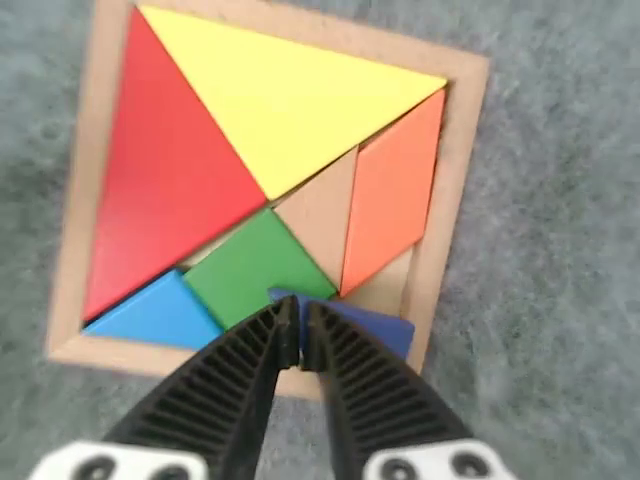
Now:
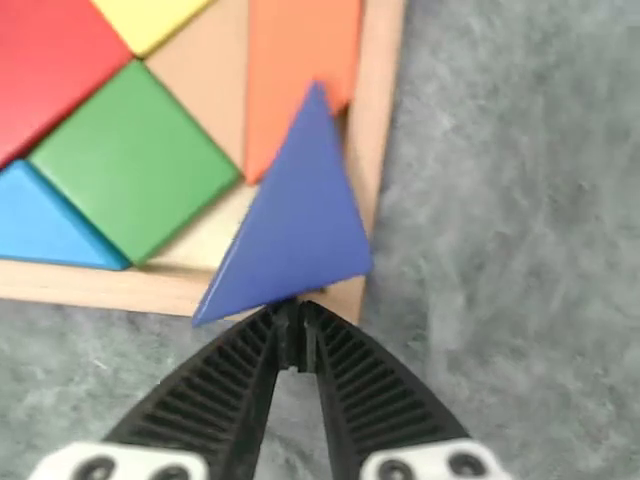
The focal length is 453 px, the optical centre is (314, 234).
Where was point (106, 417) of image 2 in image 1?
hidden
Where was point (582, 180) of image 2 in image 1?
[598, 269]
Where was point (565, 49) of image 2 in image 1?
[584, 170]
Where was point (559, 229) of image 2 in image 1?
[580, 307]
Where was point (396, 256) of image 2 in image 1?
[451, 323]
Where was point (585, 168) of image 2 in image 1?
[600, 260]
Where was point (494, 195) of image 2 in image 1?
[528, 278]
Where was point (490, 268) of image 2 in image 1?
[525, 336]
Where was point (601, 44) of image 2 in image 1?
[612, 167]
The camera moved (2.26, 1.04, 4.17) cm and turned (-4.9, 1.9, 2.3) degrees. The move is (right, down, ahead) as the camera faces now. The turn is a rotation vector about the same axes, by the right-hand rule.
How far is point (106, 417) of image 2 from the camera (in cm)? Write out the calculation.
Same point in image 1: hidden, so can't triangulate
Depth ≈ 13.4 cm
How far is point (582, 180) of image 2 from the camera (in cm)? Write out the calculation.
Same point in image 1: (598, 269)
Lens distortion: small
Without the rotation = (598, 269) rotated by (4.9, -1.9, -2.3) degrees = (577, 219)
Disparity in y = 219 - 180 = 39 px
Pixels from centre = 219 - 234 = -15 px
Depth = (focal length * move down - pixels from centre * move ahead) / disparity = (453 * 1.04 - (-15) * 4.17) / 39 = (471.12 - (-62.55)) / 39 = 533.67 / 39 = 13.7 cm
